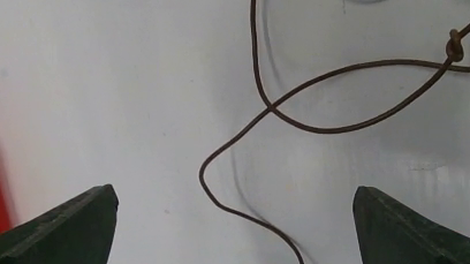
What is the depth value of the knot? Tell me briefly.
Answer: 140 mm.
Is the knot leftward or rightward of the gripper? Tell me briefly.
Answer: Right!
